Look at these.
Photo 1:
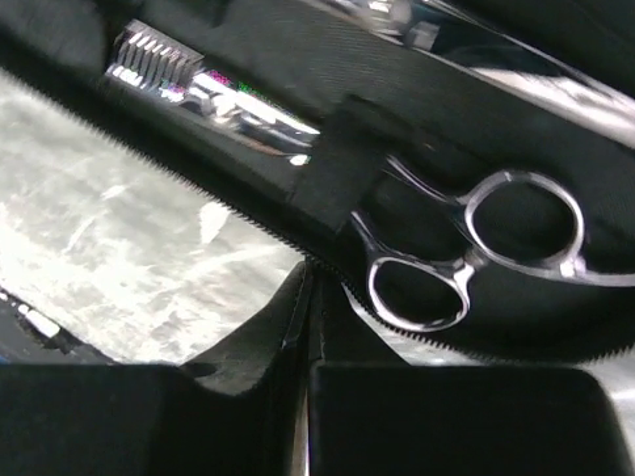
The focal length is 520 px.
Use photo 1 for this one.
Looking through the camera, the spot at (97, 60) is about 0.127 metres away.
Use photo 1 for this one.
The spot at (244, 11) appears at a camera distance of 0.107 metres.
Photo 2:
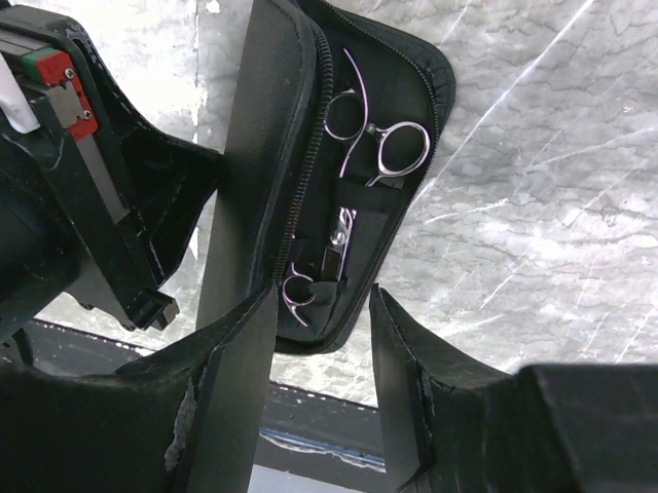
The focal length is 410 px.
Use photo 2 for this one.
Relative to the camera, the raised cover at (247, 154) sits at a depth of 0.169 metres.
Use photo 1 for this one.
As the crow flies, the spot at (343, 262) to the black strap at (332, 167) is 0.029 metres.
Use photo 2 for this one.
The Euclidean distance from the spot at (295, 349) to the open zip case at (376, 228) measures 0.113 metres.
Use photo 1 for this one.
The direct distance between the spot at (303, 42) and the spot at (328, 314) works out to 0.057 metres.
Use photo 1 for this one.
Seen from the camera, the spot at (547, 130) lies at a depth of 0.100 metres.
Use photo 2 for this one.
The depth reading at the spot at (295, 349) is 0.288 metres.
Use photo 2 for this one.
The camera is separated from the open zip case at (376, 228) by 0.235 metres.
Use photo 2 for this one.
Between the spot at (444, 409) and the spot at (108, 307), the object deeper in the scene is the spot at (108, 307).
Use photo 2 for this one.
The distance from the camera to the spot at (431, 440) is 0.056 metres.
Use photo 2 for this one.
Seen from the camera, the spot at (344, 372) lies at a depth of 0.307 metres.
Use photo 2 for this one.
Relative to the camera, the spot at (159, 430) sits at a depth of 0.055 metres.
